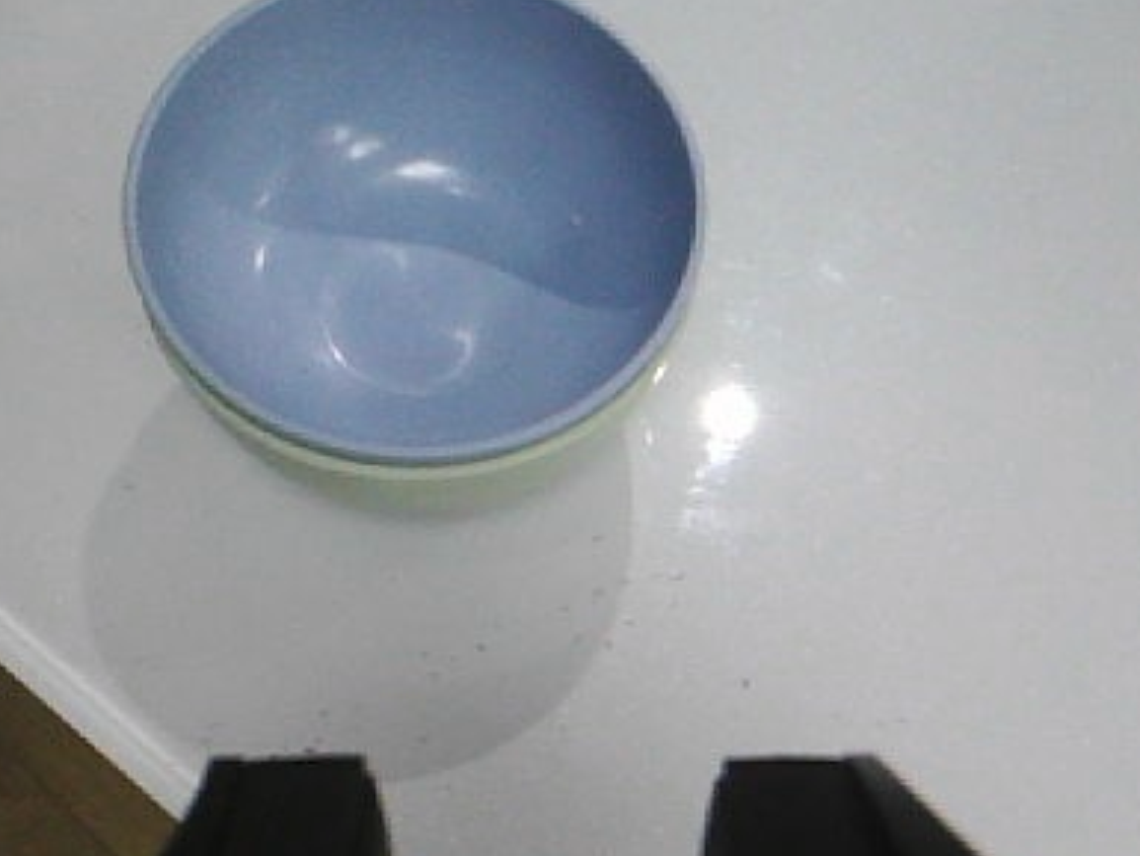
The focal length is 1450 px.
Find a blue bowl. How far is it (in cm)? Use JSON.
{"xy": [413, 185], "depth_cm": 40.1}
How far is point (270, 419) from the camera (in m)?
0.32
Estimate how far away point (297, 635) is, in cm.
36.5
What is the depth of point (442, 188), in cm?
40.1
